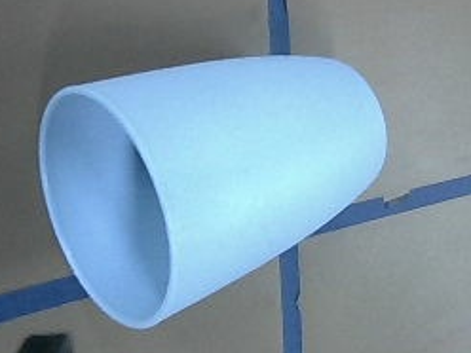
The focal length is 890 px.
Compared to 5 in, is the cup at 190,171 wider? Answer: No
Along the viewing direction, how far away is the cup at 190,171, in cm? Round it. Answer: 26
